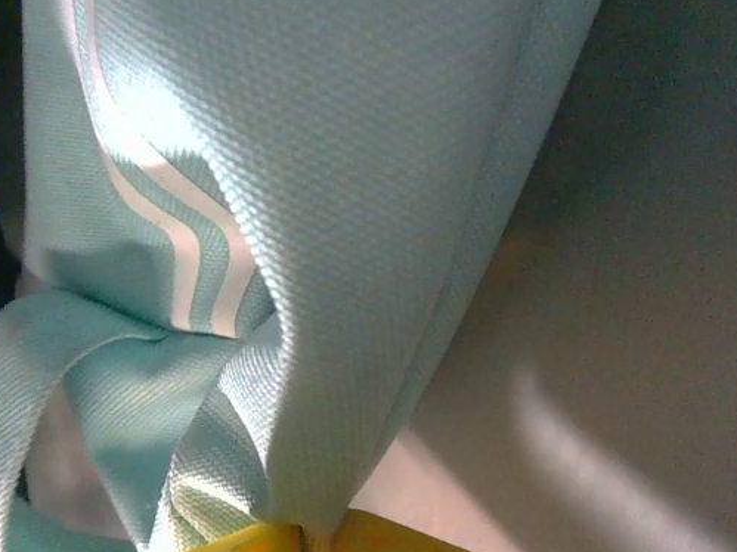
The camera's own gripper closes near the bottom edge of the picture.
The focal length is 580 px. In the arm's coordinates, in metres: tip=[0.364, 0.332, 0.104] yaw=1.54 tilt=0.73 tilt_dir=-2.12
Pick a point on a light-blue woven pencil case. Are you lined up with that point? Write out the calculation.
Light-blue woven pencil case: pixel (324, 189)
Going straight down, the gripper lands at: (318, 540)
Error right in the image ≈ 0.009 m
Error up in the image ≈ 0.054 m
Image right, in the arm's axes = (cos(yaw), sin(yaw)) = (cos(1.54), sin(1.54)) = (0.031, 1.000)
Image up, in the arm's axes = (-sin(yaw), cos(yaw)) = (-1.000, 0.031)
Move = error right * image right + error up * image up = 0.009 * (0.031, 1.000) + 0.054 * (-1.000, 0.031) = (-0.054, 0.011) m
Target = tip + move = (0.364, 0.332) + (-0.054, 0.011) = (0.310, 0.343) m
Distance to move = sqrt((-0.054)^2 + 0.011^2) = 0.055 m
Lined up (within 0.02 m)? 0.055 >= 0.02, so no
